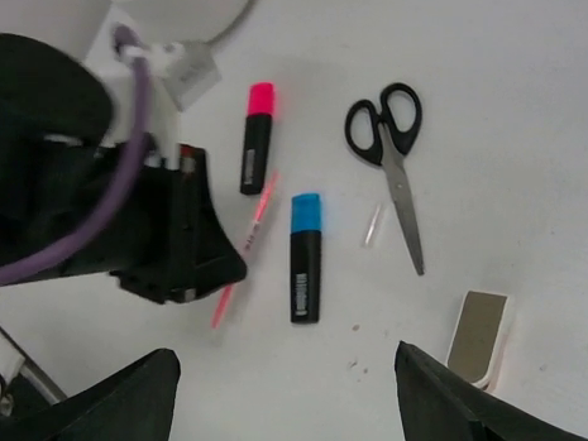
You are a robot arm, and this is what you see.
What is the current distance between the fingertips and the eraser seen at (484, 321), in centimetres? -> 18 cm
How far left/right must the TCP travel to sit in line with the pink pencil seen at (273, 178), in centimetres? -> left: 2 cm
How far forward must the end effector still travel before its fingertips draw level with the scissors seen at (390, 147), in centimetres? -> 25 cm
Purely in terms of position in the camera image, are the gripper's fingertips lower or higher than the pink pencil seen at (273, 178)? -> lower
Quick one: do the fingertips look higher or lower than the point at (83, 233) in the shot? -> lower
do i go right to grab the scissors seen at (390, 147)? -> yep
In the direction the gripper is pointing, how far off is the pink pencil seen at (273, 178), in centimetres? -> 28 cm
